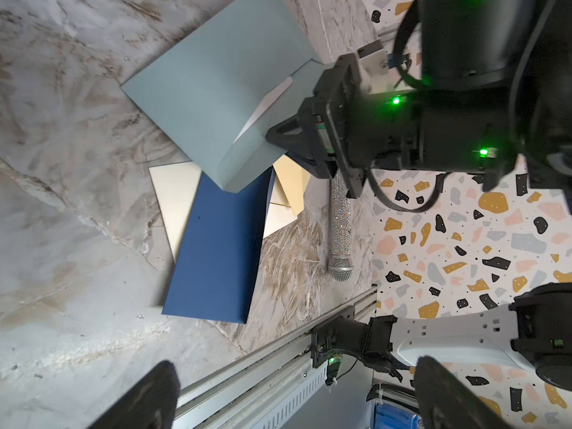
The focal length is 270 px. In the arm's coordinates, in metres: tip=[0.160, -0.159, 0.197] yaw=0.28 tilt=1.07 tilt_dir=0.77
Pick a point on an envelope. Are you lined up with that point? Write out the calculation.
Envelope: pixel (209, 98)
Spot straight below the gripper: (78, 289)
Offset right in the image ≈ 0.097 m
Offset up in the image ≈ 0.154 m
Image right, in the arm's axes = (cos(yaw), sin(yaw)) = (cos(0.28), sin(0.28)) = (0.961, 0.276)
Image up, in the arm's axes = (-sin(yaw), cos(yaw)) = (-0.276, 0.961)
Move = offset right × image right + offset up × image up = 0.097 × (0.961, 0.276) + 0.154 × (-0.276, 0.961) = (0.051, 0.175) m
Goal = tip + move = (0.160, -0.159) + (0.051, 0.175) = (0.211, 0.016) m
Length of the move = √(0.051² + 0.175²) = 0.182 m
Lined up (within 0.02 m)? 0.182 ≥ 0.02, so no
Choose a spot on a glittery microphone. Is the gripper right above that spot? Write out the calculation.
Glittery microphone: pixel (340, 229)
Spot straight below the gripper: (78, 289)
Offset right in the image ≈ 0.405 m
Offset up in the image ≈ 0.017 m
Image right, in the arm's axes = (cos(yaw), sin(yaw)) = (cos(0.28), sin(0.28)) = (0.961, 0.276)
Image up, in the arm's axes = (-sin(yaw), cos(yaw)) = (-0.276, 0.961)
Move = offset right × image right + offset up × image up = 0.405 × (0.961, 0.276) + 0.017 × (-0.276, 0.961) = (0.385, 0.128) m
Goal = tip + move = (0.160, -0.159) + (0.385, 0.128) = (0.545, -0.031) m
Length of the move = √(0.385² + 0.128²) = 0.406 m
Lined up (within 0.02 m)? 0.406 ≥ 0.02, so no
